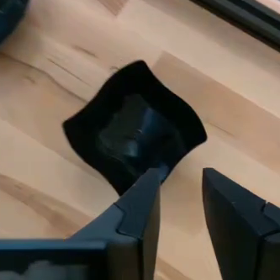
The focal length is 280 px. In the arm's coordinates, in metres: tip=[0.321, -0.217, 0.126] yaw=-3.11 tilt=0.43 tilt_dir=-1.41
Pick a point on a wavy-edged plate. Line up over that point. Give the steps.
Wavy-edged plate: at (134, 133)
Going straight down, the gripper lands at: (183, 167)
Gap right in the image ≈ -0.042 m
Gap up in the image ≈ 0.030 m
Image right, in the arm's axes = (cos(yaw), sin(yaw)) = (cos(-3.11), sin(-3.11)) = (-1.000, -0.032)
Image up, in the arm's axes = (-sin(yaw), cos(yaw)) = (0.032, -1.000)
Move = gap right · image right + gap up · image up = -0.042 · (-1.000, -0.032) + 0.030 · (0.032, -1.000) = (0.043, -0.029) m
Goal = tip + move = (0.321, -0.217) + (0.043, -0.029) = (0.364, -0.246) m
Length of the move = √(0.043² + (-0.029)²) = 0.052 m
Lined up already (within 0.02 m)? 0.052 ≥ 0.02, so no
